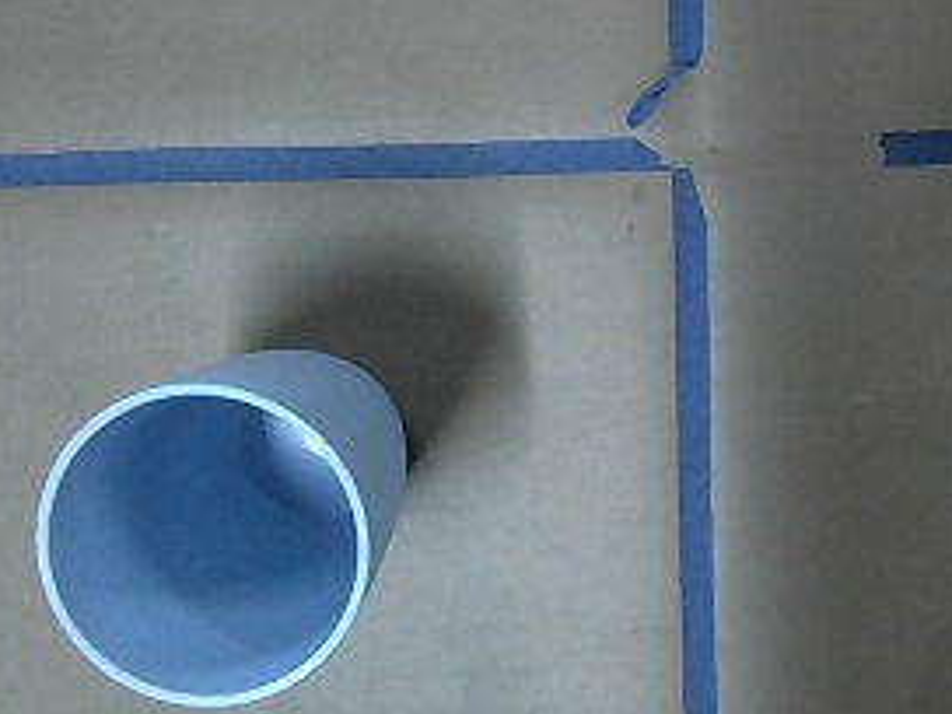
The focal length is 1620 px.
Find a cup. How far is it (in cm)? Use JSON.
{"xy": [222, 512], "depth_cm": 47.0}
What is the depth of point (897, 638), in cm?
49.1
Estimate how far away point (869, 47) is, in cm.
46.7
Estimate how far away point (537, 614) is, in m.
0.492
